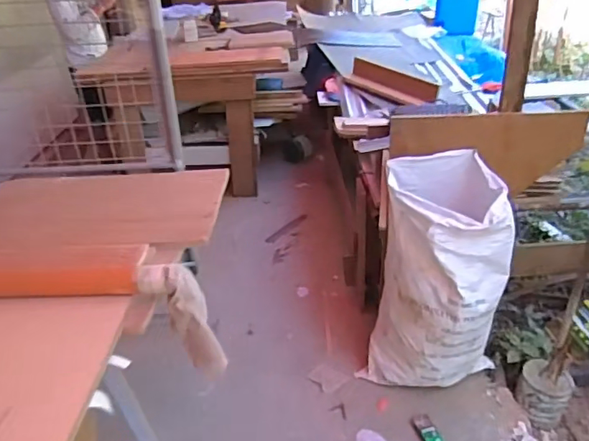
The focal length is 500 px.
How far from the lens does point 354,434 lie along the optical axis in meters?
1.718

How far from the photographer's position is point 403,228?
1653mm

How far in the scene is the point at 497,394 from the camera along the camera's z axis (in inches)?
74.01

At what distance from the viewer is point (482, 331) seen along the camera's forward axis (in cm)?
175.1

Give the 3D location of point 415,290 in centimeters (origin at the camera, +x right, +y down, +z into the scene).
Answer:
(40.1, 23.2, 166.3)

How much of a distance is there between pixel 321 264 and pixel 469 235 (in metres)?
1.185

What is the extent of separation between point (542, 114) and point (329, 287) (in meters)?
1.232

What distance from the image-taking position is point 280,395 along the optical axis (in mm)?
1854

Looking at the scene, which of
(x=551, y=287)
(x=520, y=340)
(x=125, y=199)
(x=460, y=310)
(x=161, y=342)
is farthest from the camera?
(x=551, y=287)

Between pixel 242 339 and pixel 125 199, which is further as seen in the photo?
pixel 242 339

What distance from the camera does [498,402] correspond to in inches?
73.45

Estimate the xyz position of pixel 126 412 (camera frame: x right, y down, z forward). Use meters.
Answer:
(-0.547, 0.627, 1.594)

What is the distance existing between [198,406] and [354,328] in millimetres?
743

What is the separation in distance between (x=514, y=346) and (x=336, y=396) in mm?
747

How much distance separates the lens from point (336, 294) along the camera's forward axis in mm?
2373

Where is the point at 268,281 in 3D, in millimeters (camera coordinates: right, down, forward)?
(-131, 313, 2531)

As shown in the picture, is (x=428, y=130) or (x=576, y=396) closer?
(x=428, y=130)

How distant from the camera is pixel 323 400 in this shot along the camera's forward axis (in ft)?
6.045

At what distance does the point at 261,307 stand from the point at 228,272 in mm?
363

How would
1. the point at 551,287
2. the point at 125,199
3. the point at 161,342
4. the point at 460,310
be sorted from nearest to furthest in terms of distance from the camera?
the point at 125,199
the point at 460,310
the point at 161,342
the point at 551,287

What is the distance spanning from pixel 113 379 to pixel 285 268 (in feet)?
3.977

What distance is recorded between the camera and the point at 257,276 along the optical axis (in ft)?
8.432
